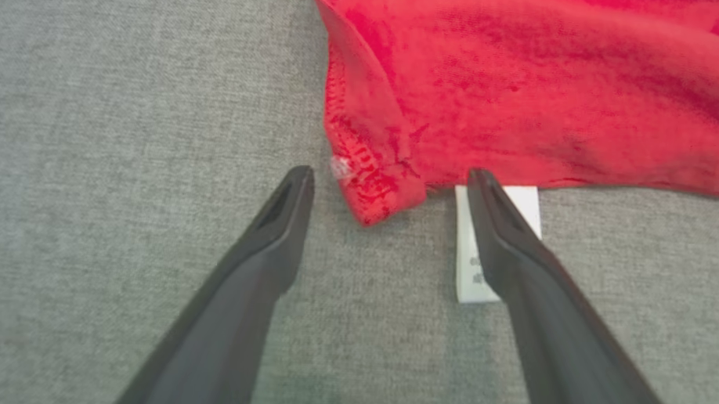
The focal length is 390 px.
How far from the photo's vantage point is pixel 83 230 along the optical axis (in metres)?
0.107

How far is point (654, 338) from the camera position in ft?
0.361

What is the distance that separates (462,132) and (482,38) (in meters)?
0.028

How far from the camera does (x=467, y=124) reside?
106 mm

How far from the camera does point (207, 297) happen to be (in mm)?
71

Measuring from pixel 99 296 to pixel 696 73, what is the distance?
0.174 m

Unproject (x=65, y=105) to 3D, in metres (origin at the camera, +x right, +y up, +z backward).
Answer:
(-0.089, 0.029, -0.115)

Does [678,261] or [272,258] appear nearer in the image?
[272,258]

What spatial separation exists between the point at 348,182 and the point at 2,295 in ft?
0.314

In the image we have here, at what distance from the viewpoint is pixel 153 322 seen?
0.104 m

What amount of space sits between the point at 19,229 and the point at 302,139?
8.0 centimetres

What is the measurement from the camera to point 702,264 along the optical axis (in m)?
0.115

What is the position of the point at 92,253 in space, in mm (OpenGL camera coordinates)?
(-72, -14, -106)

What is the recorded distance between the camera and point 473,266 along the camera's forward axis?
107mm

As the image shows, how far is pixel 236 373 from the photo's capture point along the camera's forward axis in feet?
0.230

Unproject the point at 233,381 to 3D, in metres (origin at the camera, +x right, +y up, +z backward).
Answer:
(-0.021, -0.030, -0.069)

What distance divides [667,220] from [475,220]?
0.242ft

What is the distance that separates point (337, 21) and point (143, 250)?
3.16 inches

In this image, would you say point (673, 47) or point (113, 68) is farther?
point (113, 68)

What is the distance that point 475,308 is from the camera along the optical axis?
10.9cm
